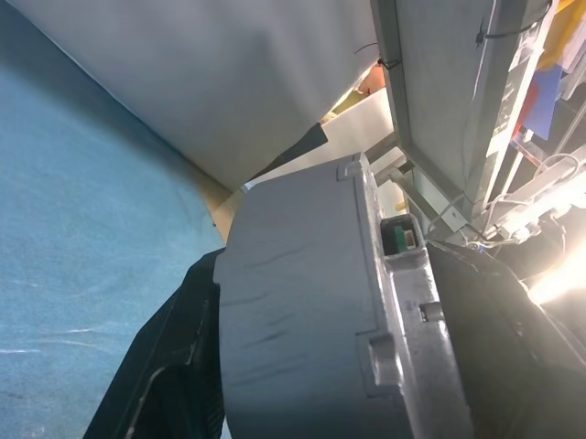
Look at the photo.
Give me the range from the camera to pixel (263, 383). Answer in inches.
~2.4 in.
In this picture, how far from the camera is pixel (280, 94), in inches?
~28.3 in.
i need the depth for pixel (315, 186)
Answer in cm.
~8.0 cm.
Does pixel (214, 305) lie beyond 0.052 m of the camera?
Yes.
